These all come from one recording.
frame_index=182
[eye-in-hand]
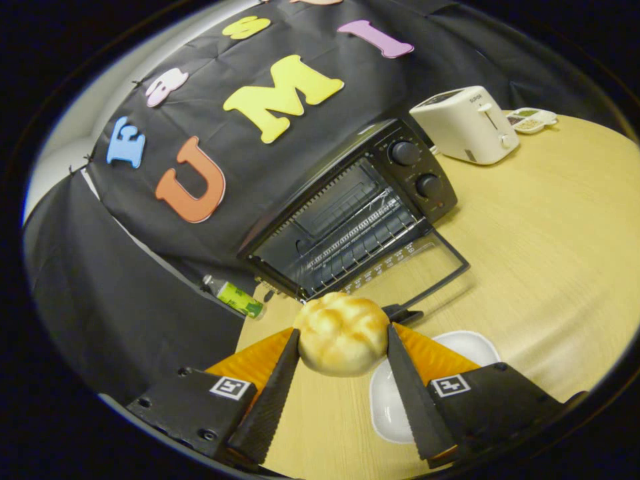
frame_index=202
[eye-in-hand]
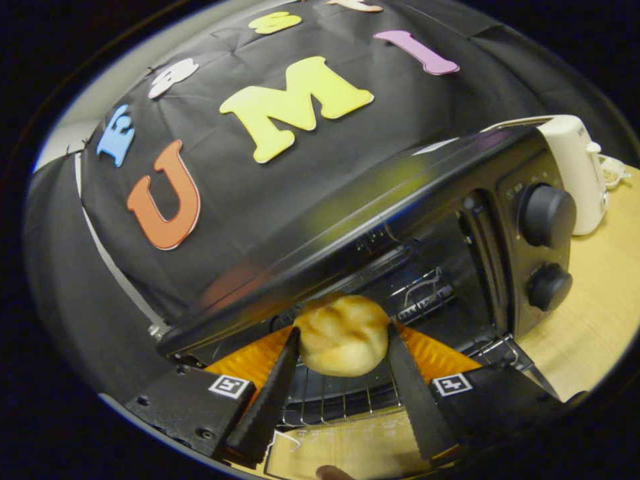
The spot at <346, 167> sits 447 millimeters from the camera.
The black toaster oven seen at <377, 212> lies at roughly 78 millimeters from the camera.
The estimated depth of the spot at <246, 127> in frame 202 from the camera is 476 millimeters.
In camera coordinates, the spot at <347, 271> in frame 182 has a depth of 363 millimeters.
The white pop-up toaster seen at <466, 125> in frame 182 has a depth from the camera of 250 millimeters.
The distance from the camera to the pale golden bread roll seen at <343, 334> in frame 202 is 120 millimeters.
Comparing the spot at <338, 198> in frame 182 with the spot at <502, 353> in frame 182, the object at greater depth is the spot at <338, 198> in frame 182.
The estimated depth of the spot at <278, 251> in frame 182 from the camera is 382 millimeters.
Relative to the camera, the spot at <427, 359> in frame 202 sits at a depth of 86 millimeters.
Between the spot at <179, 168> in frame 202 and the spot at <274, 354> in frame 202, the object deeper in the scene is the spot at <179, 168> in frame 202.
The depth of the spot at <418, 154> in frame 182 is 239 millimeters.
